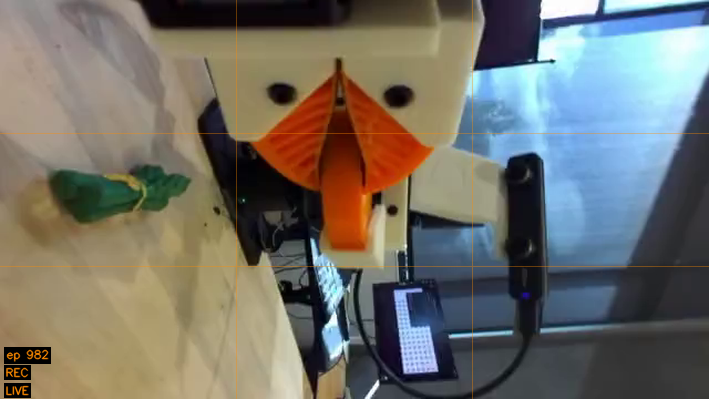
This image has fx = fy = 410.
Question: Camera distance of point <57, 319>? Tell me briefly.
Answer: Estimated at 0.21 m.

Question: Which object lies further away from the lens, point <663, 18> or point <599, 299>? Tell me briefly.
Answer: Probably point <599, 299>.

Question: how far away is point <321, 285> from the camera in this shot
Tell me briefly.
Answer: 0.83 m or so.

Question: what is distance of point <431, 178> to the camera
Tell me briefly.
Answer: Close to 0.32 m.

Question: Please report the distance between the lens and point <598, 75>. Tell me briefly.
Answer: It's 2.38 m away.

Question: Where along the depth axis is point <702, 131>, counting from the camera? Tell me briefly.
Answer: 2.54 m, roughly.

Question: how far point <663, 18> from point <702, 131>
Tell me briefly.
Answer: approx 0.79 m

